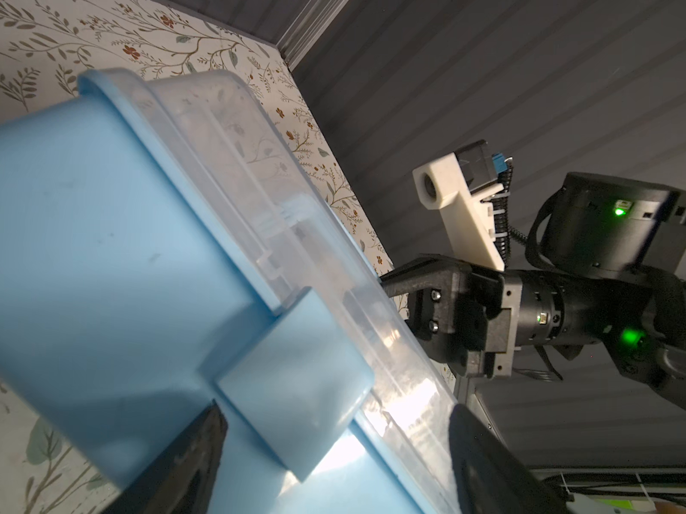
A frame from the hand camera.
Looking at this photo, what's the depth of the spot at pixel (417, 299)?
0.216 meters
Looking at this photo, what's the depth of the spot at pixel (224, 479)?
0.091 meters
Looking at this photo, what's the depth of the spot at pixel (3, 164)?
0.080 meters
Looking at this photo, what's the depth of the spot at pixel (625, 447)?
0.565 meters
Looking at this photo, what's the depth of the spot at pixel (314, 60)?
0.603 meters
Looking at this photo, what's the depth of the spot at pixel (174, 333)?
0.091 meters
